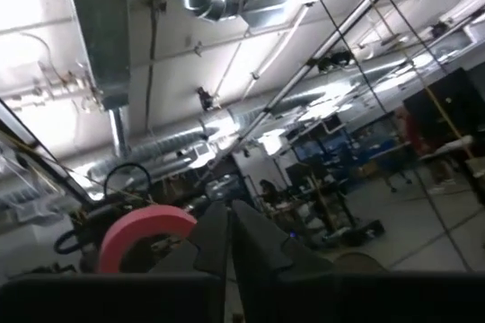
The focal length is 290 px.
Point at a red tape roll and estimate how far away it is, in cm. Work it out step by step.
Position in the image: (154, 220)
Edges: (99, 254), (183, 211)
Size in the image = √((183 − 99)² + (254 − 211)²) = 94 px
Actual size ≈ 9.5 cm
Distance = focal length × actual size / size in the image = 290 × 9.5 / 94 = 29.3 cm
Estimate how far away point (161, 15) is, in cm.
266.7
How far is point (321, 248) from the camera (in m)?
4.803
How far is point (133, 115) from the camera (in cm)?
406.7
